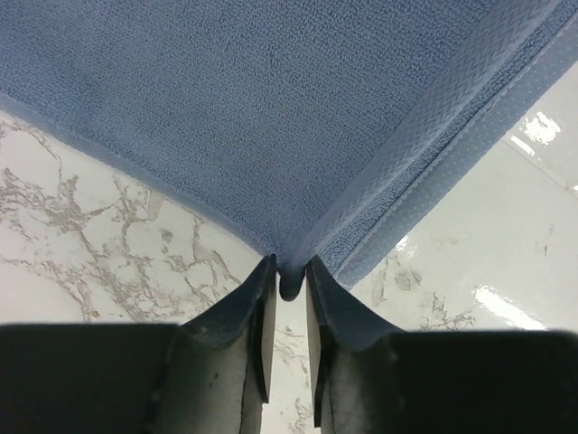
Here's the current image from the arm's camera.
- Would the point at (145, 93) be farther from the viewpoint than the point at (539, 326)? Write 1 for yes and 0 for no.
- 0
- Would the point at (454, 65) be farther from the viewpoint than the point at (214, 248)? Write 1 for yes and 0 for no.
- 0
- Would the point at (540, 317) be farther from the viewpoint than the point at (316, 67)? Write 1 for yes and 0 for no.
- 1
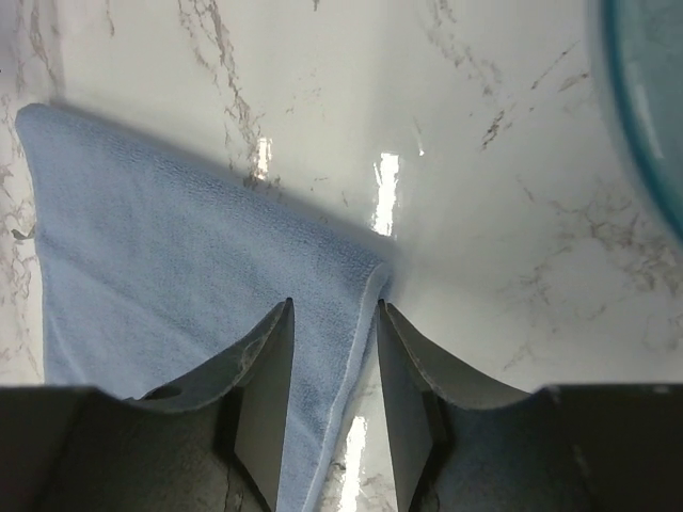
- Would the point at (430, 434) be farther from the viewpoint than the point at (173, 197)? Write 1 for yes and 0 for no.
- 0
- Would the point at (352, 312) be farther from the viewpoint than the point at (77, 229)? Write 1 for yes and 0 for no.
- 0
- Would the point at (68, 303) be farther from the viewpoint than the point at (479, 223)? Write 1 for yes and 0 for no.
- 1
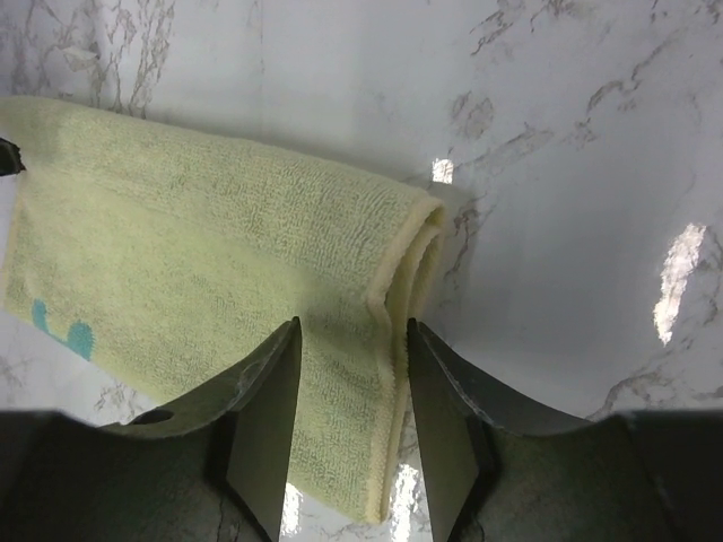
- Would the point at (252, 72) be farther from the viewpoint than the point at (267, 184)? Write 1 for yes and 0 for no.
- 1
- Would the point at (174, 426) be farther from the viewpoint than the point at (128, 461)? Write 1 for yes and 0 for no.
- 1
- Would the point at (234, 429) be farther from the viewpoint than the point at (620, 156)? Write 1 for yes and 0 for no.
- 0
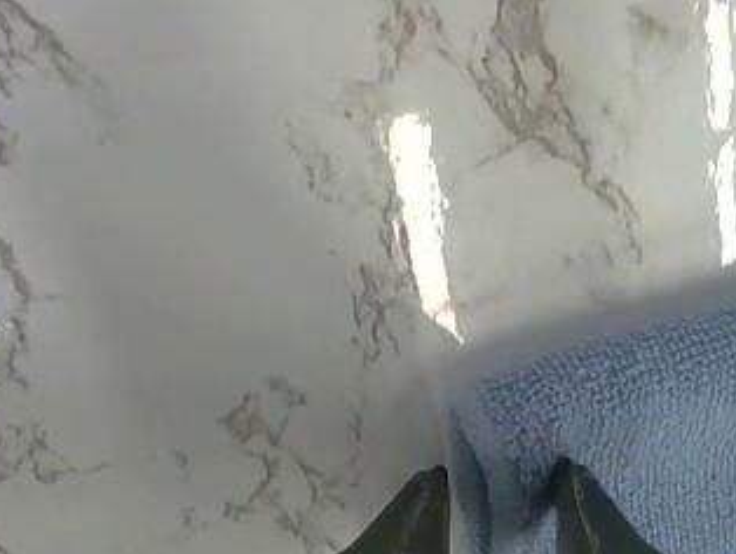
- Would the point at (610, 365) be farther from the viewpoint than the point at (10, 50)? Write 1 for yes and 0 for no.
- 1
